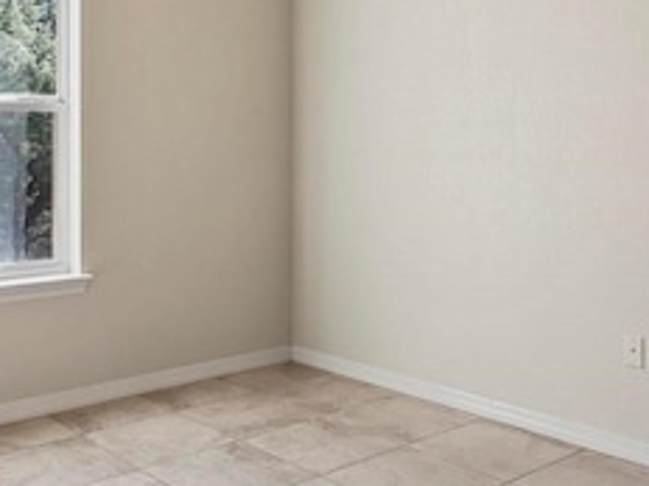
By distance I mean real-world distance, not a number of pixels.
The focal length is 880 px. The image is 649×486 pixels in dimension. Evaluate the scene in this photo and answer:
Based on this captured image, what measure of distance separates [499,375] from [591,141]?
0.98m

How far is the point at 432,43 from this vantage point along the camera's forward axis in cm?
359

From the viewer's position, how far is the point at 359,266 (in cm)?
402

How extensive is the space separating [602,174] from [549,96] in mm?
344

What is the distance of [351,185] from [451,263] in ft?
2.10

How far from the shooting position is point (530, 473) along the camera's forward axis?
9.93ft

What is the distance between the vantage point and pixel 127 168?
362cm

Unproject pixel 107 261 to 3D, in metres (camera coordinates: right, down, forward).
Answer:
(-0.90, 0.07, 3.60)

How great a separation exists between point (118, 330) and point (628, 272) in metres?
1.98

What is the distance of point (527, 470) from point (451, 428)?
434 millimetres

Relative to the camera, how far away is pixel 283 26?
4.15 metres

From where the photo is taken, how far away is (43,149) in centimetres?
342

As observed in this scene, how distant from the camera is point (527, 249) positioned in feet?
11.1

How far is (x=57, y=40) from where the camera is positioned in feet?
11.2

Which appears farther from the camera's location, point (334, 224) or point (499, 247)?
point (334, 224)

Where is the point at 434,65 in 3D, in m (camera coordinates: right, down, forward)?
(0.45, -0.74, 3.59)

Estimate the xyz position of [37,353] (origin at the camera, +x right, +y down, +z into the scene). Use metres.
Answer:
(-1.13, 0.42, 3.42)

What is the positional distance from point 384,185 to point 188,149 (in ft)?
2.87

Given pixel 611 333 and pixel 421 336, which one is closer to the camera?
pixel 611 333

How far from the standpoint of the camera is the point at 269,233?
166 inches

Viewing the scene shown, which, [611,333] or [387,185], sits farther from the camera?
[387,185]
